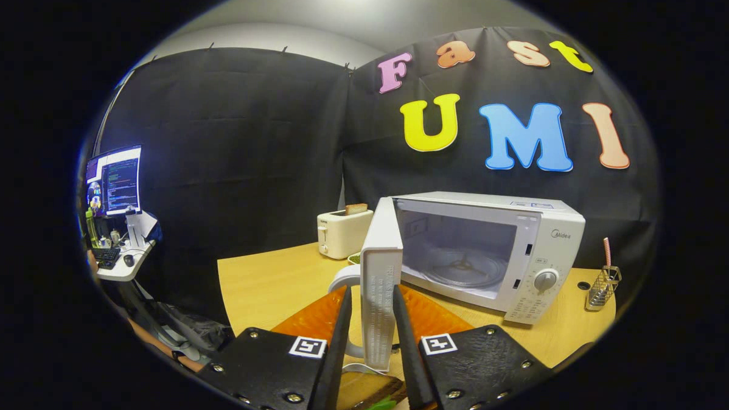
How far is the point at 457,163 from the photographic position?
726 mm

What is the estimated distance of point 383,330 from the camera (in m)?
0.129

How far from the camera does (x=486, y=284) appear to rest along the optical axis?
1.072 feet

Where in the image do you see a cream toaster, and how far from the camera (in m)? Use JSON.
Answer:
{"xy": [344, 232], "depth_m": 0.636}

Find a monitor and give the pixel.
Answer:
[115,180]

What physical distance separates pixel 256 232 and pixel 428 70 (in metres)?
1.377

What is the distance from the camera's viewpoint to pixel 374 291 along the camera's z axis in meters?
0.128

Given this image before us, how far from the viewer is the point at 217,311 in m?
0.805

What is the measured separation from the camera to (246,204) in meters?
0.951

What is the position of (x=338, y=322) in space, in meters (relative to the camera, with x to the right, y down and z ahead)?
(-0.014, 0.072, 0.089)

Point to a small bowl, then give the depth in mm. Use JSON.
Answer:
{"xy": [353, 258], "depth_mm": 639}

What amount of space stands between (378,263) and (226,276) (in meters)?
0.561

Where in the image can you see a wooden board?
(364, 390)

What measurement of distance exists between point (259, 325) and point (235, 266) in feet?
1.134

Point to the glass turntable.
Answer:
[462,267]

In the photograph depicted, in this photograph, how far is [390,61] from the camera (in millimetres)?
946

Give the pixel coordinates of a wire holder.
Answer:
(604, 288)

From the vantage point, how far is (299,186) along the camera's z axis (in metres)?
1.133

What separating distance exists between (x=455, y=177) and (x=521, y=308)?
0.635m

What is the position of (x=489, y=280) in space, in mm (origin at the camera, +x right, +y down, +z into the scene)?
(268, 184, 338)

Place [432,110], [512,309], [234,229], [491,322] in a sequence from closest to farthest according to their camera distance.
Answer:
[512,309] → [491,322] → [432,110] → [234,229]

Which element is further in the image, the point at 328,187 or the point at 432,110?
the point at 328,187
